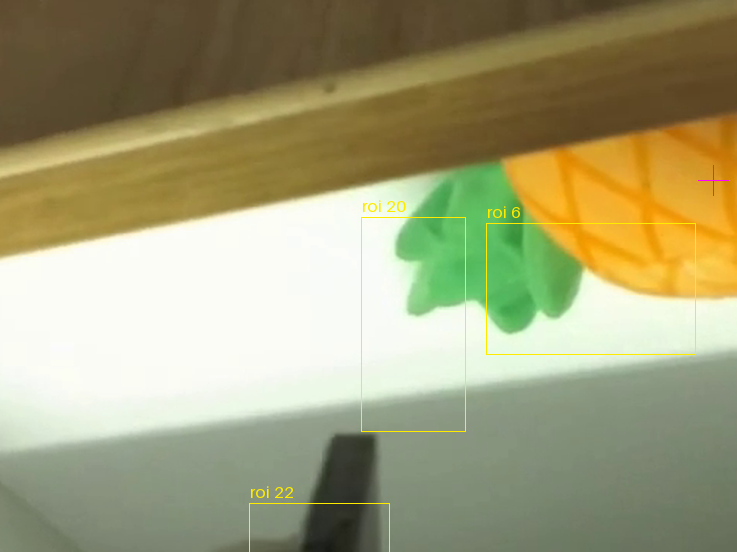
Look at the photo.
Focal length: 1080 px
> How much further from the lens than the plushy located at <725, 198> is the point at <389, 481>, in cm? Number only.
23.3
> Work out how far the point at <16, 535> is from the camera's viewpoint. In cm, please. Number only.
45.5
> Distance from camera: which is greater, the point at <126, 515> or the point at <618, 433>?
point at <126, 515>
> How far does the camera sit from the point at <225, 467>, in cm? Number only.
43.0
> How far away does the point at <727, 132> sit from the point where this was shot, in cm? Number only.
18.8
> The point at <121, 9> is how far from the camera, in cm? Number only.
17.5
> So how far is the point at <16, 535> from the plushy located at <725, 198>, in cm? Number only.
35.5
